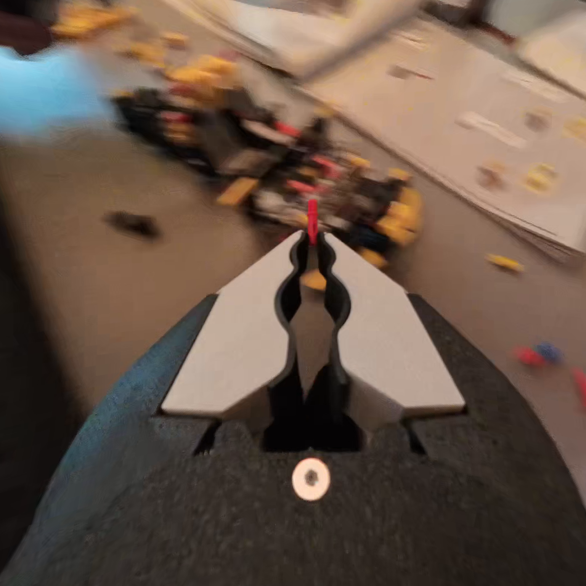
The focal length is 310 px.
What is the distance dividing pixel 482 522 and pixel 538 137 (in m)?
0.33

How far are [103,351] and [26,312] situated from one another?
0.05m

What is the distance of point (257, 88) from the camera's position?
0.28 meters

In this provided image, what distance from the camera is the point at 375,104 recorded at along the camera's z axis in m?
0.26

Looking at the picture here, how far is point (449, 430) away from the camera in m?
0.06

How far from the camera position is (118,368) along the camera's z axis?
188 millimetres

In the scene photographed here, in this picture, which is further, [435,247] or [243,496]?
[435,247]

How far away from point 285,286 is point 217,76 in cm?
17.3

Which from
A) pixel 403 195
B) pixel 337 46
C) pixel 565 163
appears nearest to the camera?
pixel 403 195

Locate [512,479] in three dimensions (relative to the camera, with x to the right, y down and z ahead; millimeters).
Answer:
(38, 32, 53)

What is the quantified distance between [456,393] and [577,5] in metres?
0.58

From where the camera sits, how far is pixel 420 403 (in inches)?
2.56

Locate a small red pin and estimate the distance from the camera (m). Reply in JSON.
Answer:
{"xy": [311, 217], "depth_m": 0.148}

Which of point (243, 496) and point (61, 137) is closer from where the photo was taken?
point (243, 496)

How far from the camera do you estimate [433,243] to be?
21.2 cm

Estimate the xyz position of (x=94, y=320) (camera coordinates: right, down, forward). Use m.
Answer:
(-0.118, 0.015, 0.198)

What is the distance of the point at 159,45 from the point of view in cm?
30.0

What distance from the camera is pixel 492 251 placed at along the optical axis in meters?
0.21
